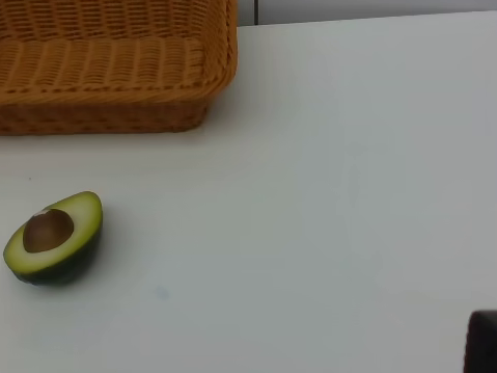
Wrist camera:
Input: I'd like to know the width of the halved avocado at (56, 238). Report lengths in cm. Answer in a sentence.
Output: The true width of the halved avocado at (56, 238) is 7.5 cm.
